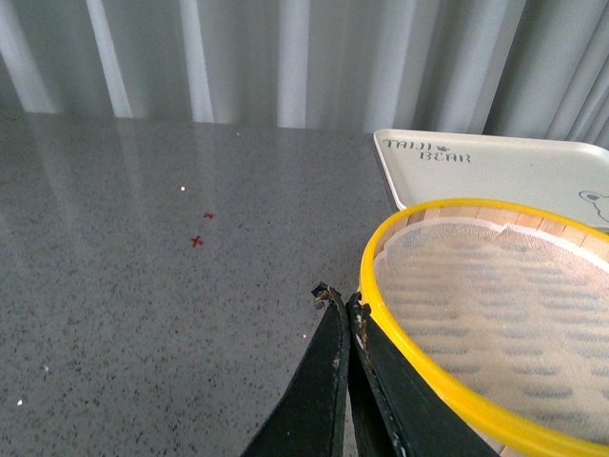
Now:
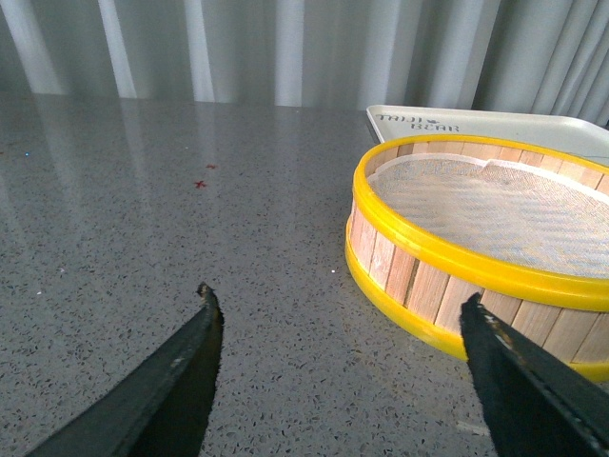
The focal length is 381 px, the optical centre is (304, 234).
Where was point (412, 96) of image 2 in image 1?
[422, 113]
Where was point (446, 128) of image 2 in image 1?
[457, 157]
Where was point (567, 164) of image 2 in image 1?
[591, 238]
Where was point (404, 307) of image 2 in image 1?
hidden
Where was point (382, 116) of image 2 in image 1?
[389, 142]
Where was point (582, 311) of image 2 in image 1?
out of view
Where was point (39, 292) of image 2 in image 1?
[20, 402]
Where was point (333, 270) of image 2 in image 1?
hidden
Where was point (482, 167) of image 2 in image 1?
[498, 232]
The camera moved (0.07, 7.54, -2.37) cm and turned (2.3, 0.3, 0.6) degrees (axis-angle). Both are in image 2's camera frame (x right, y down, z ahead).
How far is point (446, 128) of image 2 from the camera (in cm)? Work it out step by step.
Match in image 1: (457, 157)
Lens distortion: small
With the camera's turn undone = (457, 157) rotated by (-2.3, -0.3, -0.6) degrees = (453, 171)
Shift in y = 171 − 128 = 43 px
Pixels from centre = 171 − 234 = -63 px
Depth = (focal length × move down − pixels from centre × move ahead) / shift = (381 × 7.54 − (-63) × (-2.37)) / 43 = (2872.74 − 149.31) / 43 = 2723.43 / 43 = 63.3 cm
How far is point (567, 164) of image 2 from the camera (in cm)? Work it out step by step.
Match in image 1: (591, 238)
Lens distortion: small
With the camera's turn undone = (591, 238) rotated by (-2.3, -0.3, -0.6) degrees = (588, 250)
Shift in y = 250 − 164 = 86 px
Pixels from centre = 250 − 234 = 16 px
Depth = (focal length × move down − pixels from centre × move ahead) / shift = (381 × 7.54 − 16 × (-2.37)) / 86 = (2872.74 − (-37.92)) / 86 = 2910.66 / 86 = 33.8 cm
